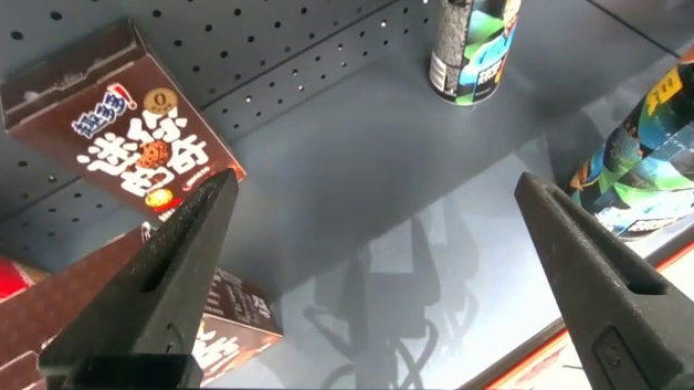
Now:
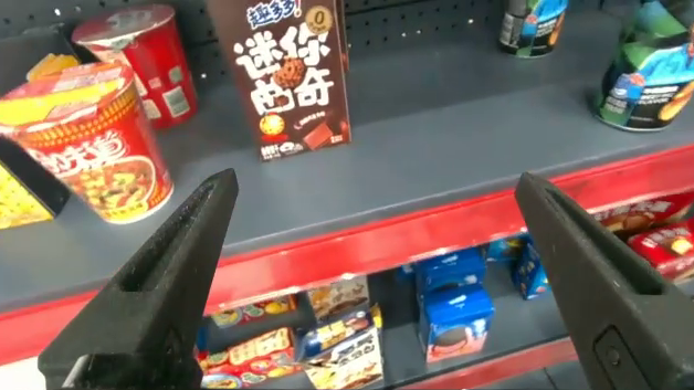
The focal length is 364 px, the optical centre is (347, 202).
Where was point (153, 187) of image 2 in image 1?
out of view
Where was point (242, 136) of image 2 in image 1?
hidden
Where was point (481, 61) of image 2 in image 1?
[414, 127]
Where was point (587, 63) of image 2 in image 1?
[545, 108]
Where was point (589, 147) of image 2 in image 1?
hidden
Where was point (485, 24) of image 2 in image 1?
[405, 42]
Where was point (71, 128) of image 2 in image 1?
out of view
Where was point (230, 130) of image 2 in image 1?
hidden
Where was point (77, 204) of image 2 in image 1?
out of view
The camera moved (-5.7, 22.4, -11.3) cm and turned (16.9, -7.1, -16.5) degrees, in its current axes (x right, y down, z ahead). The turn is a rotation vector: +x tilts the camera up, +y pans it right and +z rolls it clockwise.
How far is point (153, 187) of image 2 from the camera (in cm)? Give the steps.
Same point in image 1: out of view, so can't triangulate
Depth ≈ 29.0 cm
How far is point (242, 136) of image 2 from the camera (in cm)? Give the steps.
Same point in image 1: hidden, so can't triangulate
Depth ≈ 36.6 cm
